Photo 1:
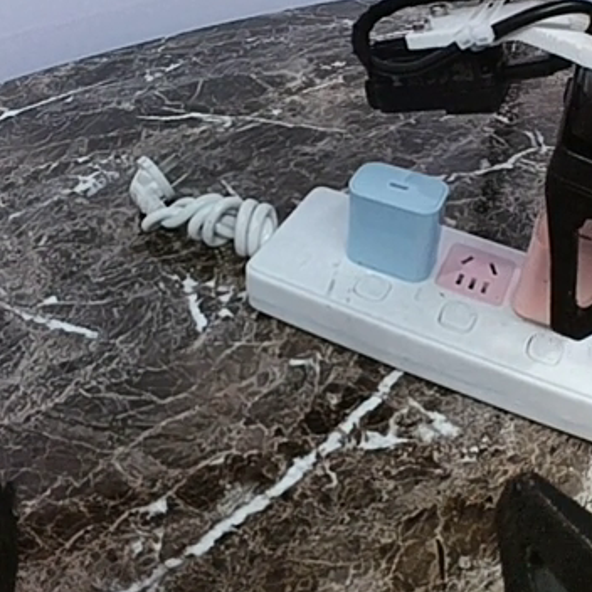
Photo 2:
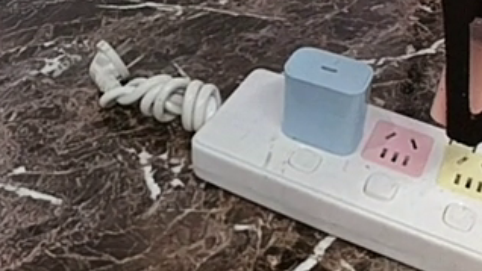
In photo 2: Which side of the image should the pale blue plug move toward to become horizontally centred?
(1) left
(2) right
(1) left
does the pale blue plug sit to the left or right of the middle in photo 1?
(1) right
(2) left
(1) right
